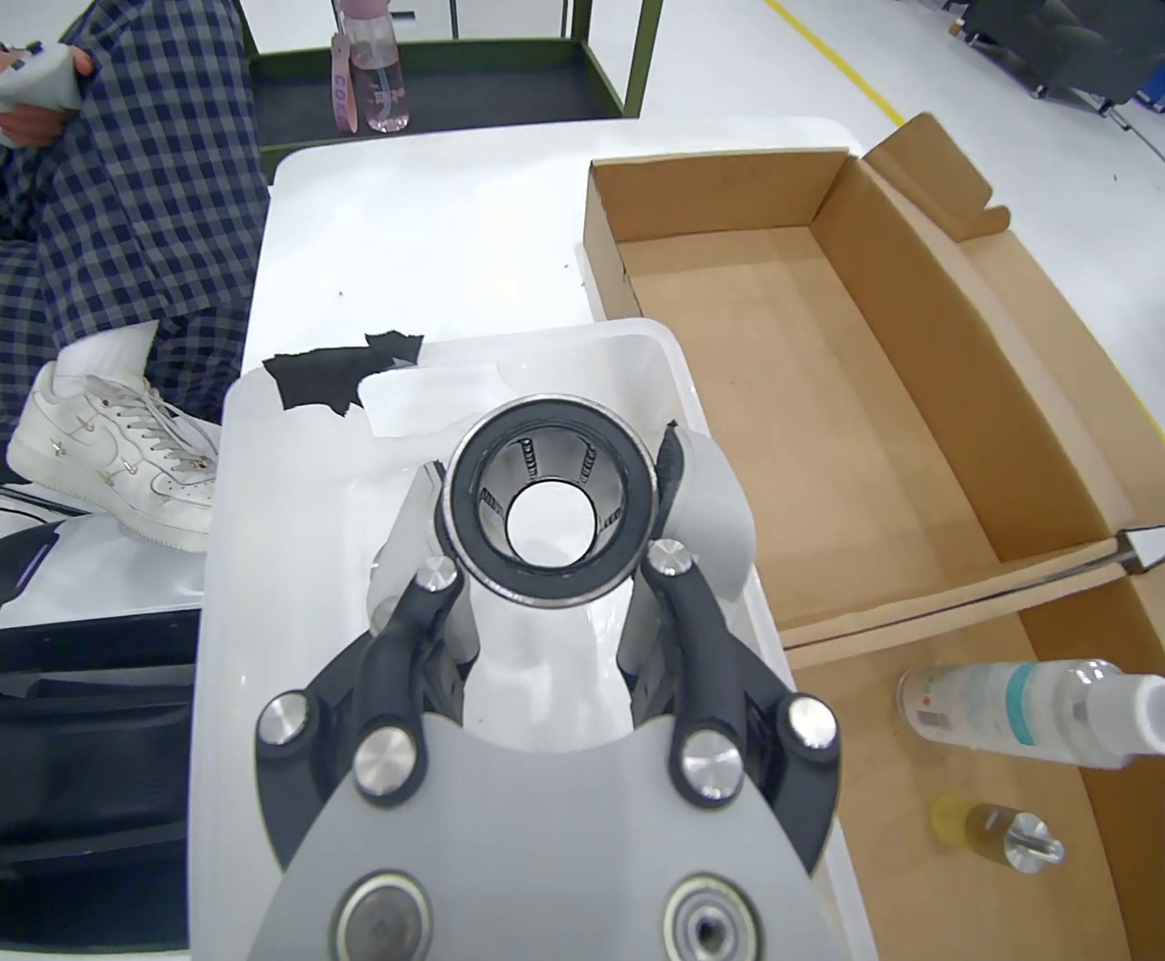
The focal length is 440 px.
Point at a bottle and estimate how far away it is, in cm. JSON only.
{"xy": [366, 25], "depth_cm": 60.2}
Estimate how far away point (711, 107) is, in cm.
164.2
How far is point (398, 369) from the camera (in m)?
0.192
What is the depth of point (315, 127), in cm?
70.9
